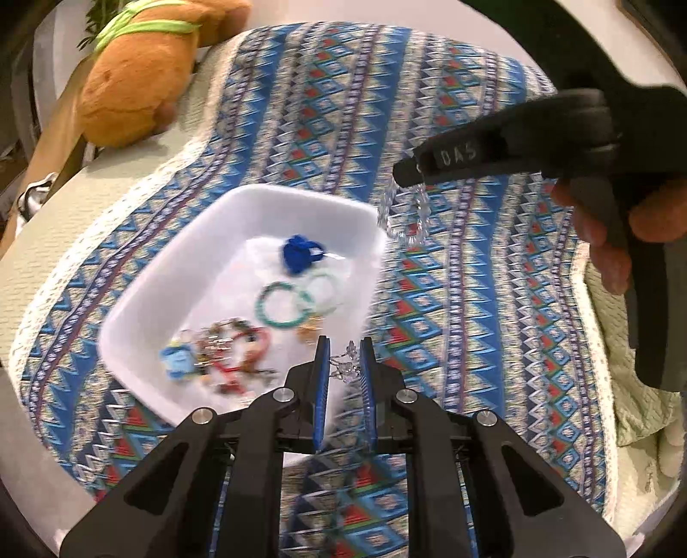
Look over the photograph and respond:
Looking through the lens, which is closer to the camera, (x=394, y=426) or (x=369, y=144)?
(x=394, y=426)

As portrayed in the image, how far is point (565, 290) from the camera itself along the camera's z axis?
1.104 ft

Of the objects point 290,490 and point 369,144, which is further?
point 369,144

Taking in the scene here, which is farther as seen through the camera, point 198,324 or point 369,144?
point 369,144

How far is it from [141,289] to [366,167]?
34.5 centimetres

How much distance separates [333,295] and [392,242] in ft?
0.417

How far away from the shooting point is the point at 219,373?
0.713 feet

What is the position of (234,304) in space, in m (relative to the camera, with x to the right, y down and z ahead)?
(-0.120, 0.027, 0.277)

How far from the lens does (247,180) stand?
400 millimetres

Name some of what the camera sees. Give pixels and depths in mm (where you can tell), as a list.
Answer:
- pale green ring [322, 292]
- orange plush toy [137, 81]
- white tray [180, 266]: 242 mm
- patterned cloth [472, 300]: 310 mm
- pale green bedspread [51, 257]
- teal bead bracelet [281, 304]

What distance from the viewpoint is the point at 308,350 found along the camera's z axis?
0.249 meters

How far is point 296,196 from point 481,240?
0.290 metres

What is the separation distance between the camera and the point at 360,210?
305mm

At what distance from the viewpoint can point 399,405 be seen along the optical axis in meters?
0.070

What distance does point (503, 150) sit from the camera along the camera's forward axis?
0.190ft

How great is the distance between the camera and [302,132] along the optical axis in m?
0.381

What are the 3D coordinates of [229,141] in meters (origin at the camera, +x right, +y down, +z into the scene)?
(-0.204, -0.251, 0.398)

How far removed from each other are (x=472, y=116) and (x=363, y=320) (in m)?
0.359
